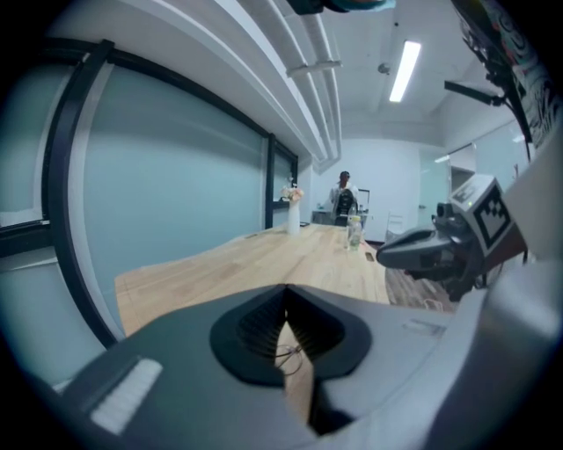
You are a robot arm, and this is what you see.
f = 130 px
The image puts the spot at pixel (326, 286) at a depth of 34 cm.
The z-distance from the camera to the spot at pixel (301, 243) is 71 cm.
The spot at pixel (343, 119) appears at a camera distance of 274 cm.
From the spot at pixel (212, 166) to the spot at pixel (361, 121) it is 370 cm.
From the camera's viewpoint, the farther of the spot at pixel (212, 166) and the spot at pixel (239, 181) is the spot at pixel (239, 181).
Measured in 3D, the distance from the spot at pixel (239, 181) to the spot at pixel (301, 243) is 85 cm.
